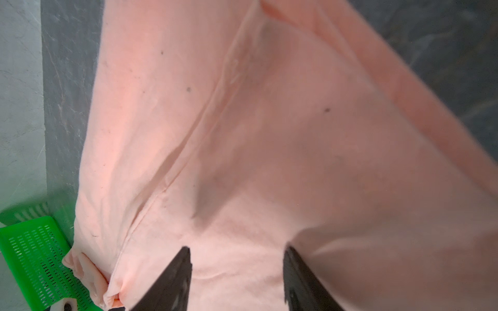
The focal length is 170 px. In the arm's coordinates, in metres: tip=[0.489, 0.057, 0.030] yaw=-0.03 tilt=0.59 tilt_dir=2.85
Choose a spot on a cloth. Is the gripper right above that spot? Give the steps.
Cloth: at (268, 134)
Going straight down, the gripper lands at: (250, 236)
Error right in the picture ≈ 0.008 m
Error up in the picture ≈ 0.059 m
Picture right, in the arm's axes = (cos(yaw), sin(yaw)) = (cos(-0.03), sin(-0.03)) = (1.000, -0.030)
Picture up, in the arm's axes = (-sin(yaw), cos(yaw)) = (0.030, 1.000)
Move = error right · picture right + error up · picture up = 0.008 · (1.000, -0.030) + 0.059 · (0.030, 1.000) = (0.010, 0.059) m
Goal = tip + move = (0.489, 0.057) + (0.010, 0.059) = (0.499, 0.116) m
Length of the move = √(0.010² + 0.059²) = 0.060 m
Lined up (within 0.02 m)? 0.060 ≥ 0.02, so no
